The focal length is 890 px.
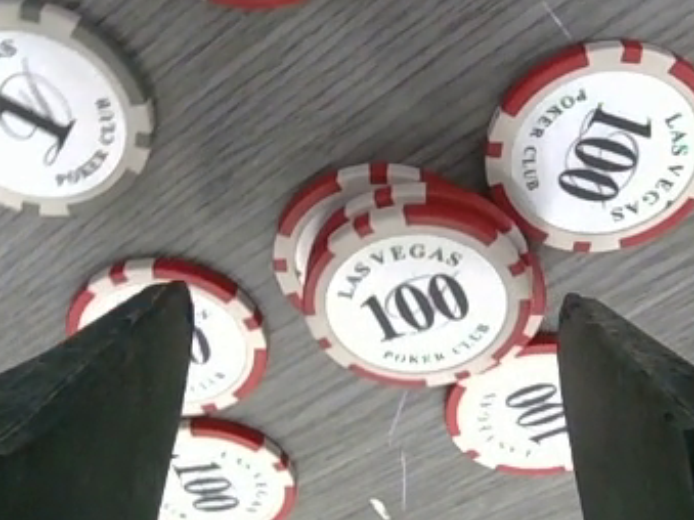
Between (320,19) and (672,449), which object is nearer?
(672,449)

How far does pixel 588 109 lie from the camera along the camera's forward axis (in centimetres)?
14.1

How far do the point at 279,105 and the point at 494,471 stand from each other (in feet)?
0.34

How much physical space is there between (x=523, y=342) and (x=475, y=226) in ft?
0.11

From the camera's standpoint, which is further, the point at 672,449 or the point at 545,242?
the point at 545,242

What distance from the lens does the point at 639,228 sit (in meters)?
0.15

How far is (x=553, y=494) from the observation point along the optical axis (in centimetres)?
20.7

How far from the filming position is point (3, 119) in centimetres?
14.9

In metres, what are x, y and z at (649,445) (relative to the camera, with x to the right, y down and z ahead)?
(0.033, 0.020, 0.096)

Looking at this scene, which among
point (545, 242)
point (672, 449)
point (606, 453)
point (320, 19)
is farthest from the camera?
point (545, 242)

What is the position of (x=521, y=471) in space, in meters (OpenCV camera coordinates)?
(0.039, 0.047, 0.198)

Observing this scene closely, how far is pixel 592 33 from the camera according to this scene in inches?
5.37

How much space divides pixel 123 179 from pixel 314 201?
0.109 feet

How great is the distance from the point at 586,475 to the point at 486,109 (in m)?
0.06

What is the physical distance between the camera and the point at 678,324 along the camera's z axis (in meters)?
0.17

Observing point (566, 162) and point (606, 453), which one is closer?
point (606, 453)

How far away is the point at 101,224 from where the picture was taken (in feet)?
0.54

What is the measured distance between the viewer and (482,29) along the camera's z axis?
0.449ft

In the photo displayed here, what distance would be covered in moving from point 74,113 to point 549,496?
0.445 ft

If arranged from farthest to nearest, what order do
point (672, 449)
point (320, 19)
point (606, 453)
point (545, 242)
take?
point (545, 242)
point (320, 19)
point (606, 453)
point (672, 449)

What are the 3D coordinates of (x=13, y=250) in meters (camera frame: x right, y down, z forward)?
(-0.063, -0.002, 0.170)

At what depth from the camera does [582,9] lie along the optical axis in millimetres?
134

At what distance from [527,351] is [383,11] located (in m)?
0.07
